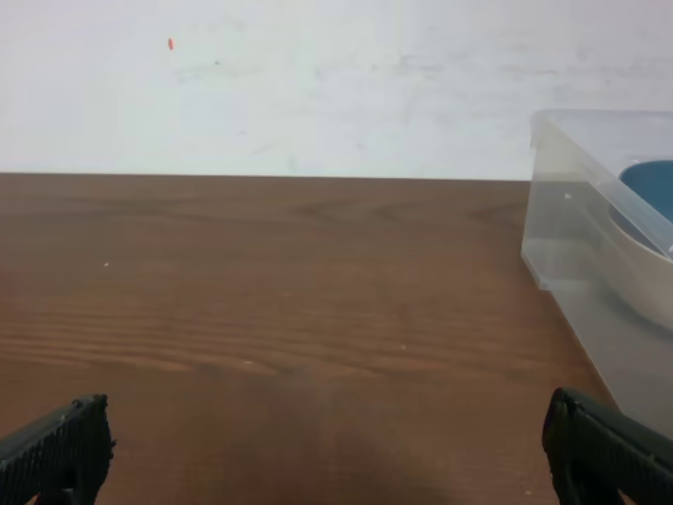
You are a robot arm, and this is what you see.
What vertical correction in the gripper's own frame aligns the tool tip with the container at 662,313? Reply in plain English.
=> It's 0.064 m down in the gripper's frame.
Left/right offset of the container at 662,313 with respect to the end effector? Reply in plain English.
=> For the container at 662,313: 0.187 m right.
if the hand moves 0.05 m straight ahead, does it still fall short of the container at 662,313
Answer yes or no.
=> yes
